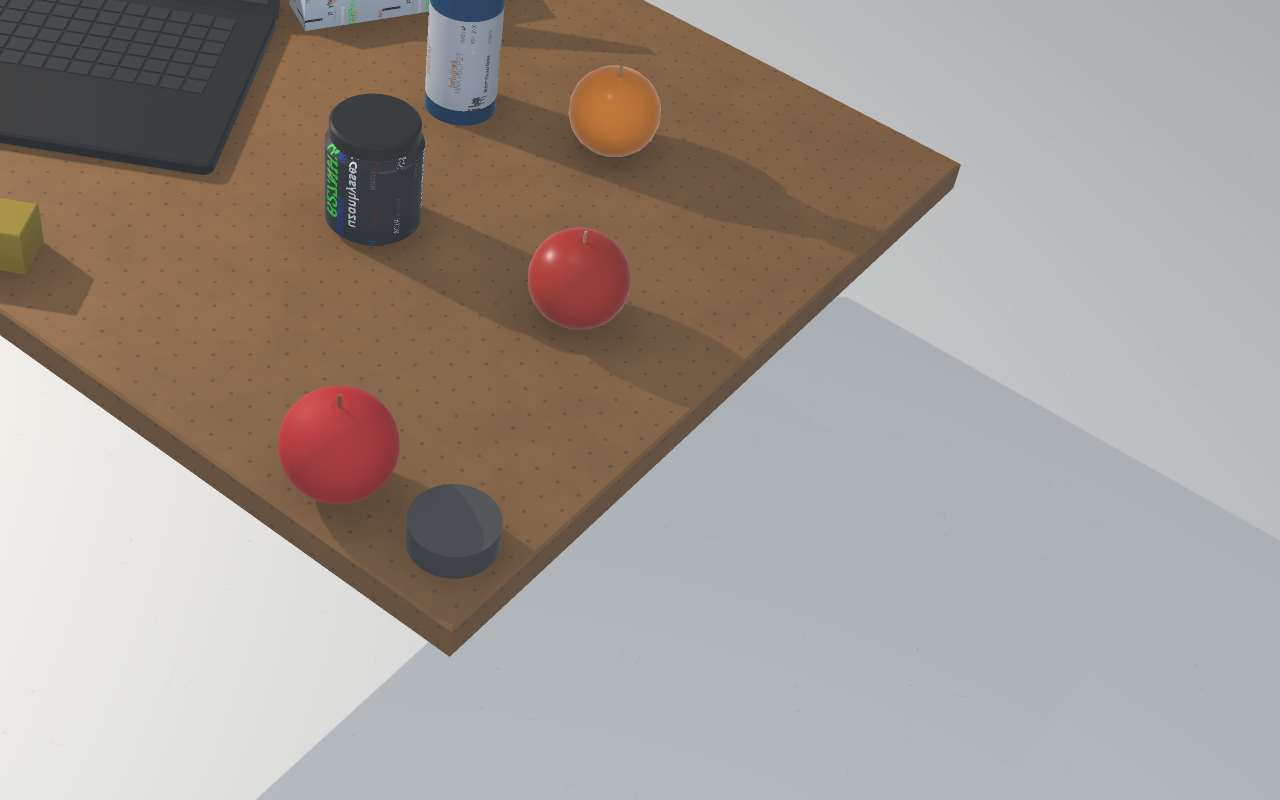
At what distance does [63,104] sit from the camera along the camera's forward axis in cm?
139.1

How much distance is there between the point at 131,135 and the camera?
1374mm

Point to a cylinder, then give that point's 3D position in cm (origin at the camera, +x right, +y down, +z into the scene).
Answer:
(453,531), at (-12.1, 8.5, 111.8)

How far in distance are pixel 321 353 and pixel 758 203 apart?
401 mm

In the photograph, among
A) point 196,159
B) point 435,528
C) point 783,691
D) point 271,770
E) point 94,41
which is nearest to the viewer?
point 435,528

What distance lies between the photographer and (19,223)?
1248mm

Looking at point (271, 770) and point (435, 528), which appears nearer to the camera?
point (435, 528)

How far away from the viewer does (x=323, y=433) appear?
110.2 centimetres

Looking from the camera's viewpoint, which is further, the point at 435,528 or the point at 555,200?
the point at 555,200

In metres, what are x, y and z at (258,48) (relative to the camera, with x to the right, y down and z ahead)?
(-0.327, -0.301, 1.478)

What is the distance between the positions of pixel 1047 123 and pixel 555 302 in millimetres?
1802

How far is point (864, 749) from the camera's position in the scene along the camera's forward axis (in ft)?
6.353

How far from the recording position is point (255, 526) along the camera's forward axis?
2048mm

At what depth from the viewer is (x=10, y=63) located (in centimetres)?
141.9

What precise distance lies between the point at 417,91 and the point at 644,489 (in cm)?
80.6

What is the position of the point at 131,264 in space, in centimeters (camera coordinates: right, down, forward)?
(-37.9, -10.1, 128.7)

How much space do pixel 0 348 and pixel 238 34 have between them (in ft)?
2.900

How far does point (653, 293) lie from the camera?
1340mm
